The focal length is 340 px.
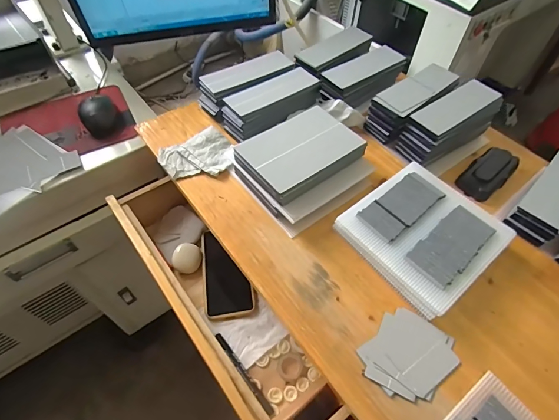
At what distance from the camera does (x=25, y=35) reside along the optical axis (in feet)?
2.22

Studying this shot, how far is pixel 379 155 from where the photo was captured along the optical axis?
548 mm

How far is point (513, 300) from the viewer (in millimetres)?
403

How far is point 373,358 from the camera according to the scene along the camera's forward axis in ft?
1.18

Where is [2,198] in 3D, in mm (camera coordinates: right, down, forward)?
(-427, -18, 535)

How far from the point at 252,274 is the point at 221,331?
0.18 meters

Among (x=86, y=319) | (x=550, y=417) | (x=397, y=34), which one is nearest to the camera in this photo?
(x=550, y=417)

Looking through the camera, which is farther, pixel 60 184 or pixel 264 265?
pixel 60 184

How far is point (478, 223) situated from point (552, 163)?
17.8cm

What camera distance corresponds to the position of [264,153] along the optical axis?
0.46 meters

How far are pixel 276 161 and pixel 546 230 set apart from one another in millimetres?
348

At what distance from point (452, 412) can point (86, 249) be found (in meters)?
0.65

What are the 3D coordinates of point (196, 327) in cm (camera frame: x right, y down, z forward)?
(-10.8, 15.3, 45.1)

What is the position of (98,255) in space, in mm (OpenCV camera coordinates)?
(-372, 93, 714)

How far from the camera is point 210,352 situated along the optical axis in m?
0.43

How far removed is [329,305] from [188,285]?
0.29m

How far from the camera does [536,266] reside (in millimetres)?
429

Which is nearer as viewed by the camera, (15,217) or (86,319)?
(15,217)

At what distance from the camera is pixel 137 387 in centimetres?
111.3

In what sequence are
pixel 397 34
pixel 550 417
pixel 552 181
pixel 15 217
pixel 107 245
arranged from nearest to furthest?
pixel 550 417
pixel 552 181
pixel 15 217
pixel 107 245
pixel 397 34

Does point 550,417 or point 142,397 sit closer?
point 550,417

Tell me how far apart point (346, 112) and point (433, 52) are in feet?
2.71

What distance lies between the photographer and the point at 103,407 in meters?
1.08
